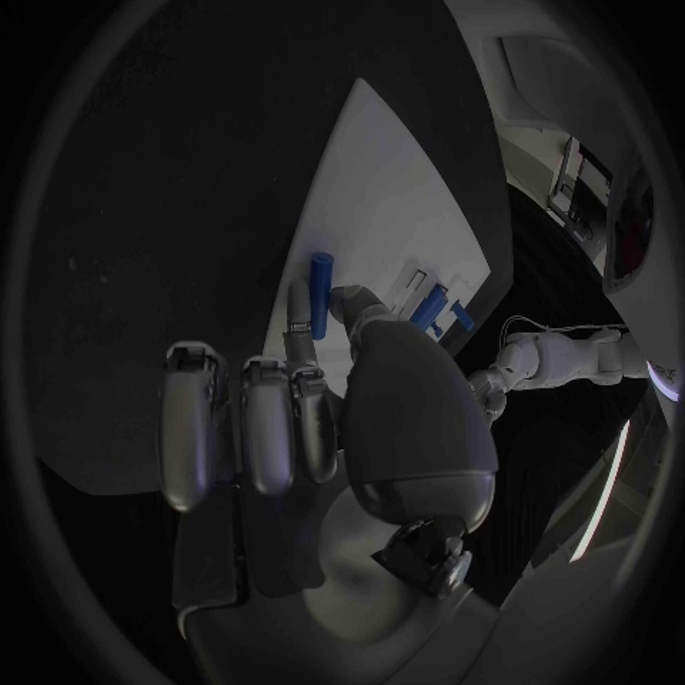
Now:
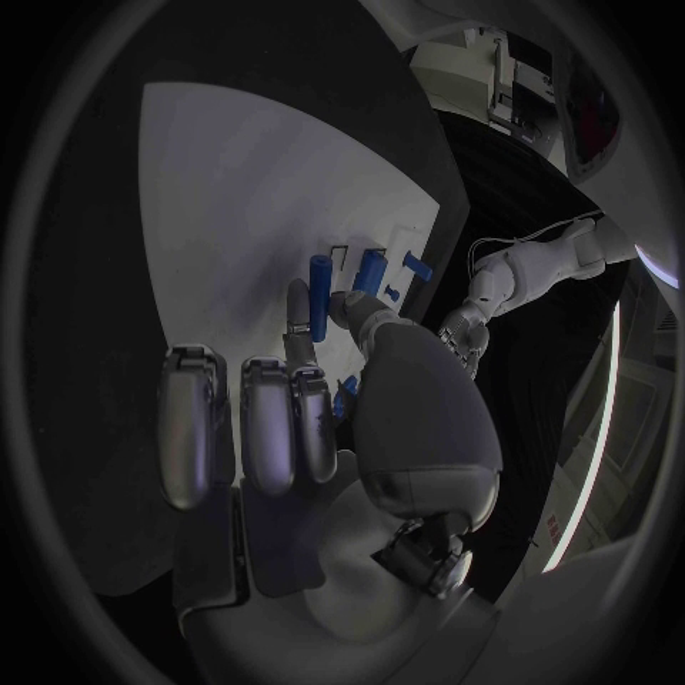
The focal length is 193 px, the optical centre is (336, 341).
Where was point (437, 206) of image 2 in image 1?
[488, 271]
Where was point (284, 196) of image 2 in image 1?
[401, 215]
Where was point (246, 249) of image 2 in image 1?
[366, 239]
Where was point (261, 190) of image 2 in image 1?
[391, 203]
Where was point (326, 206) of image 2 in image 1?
[421, 236]
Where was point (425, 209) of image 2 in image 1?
[479, 269]
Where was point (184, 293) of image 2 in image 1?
[315, 245]
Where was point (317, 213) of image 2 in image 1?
[414, 239]
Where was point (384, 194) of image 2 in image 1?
[457, 246]
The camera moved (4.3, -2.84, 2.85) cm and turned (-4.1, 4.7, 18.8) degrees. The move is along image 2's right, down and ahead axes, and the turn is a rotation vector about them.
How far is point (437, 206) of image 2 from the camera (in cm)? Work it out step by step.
Same point in image 1: (488, 271)
Lens distortion: too large to triangulate
Depth ≈ 29.6 cm
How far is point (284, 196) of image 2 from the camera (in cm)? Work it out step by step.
Same point in image 1: (401, 215)
Lens distortion: too large to triangulate
Depth ≈ 10.4 cm
